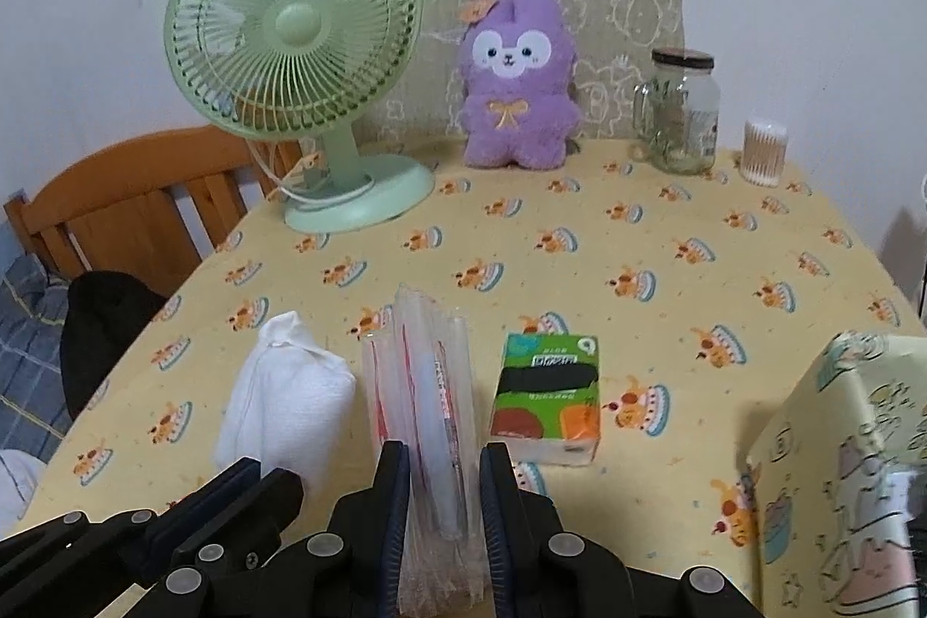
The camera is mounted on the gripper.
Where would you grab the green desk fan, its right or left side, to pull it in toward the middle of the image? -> right
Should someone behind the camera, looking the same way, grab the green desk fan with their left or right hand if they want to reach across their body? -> right
